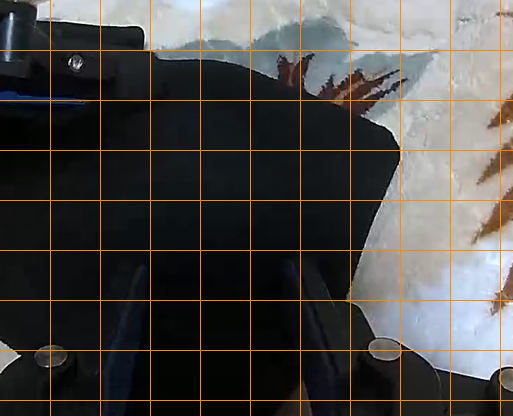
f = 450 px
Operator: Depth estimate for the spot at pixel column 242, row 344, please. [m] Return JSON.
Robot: {"value_m": 0.120}
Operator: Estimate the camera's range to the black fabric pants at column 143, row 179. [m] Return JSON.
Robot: {"value_m": 0.142}
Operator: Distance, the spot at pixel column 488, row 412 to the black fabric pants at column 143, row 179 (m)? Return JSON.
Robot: {"value_m": 0.118}
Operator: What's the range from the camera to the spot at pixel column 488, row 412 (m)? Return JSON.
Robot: {"value_m": 0.071}
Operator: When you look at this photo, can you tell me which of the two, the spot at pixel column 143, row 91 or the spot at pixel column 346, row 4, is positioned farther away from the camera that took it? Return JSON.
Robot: {"value": "spot at pixel column 346, row 4"}
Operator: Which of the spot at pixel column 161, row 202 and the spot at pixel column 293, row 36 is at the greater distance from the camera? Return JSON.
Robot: {"value": "spot at pixel column 293, row 36"}
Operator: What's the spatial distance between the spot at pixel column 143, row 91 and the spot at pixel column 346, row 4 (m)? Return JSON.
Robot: {"value_m": 0.131}
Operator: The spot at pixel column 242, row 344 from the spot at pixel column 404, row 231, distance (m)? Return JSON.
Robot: {"value_m": 0.061}
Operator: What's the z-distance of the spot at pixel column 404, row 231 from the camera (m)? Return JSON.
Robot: {"value_m": 0.138}
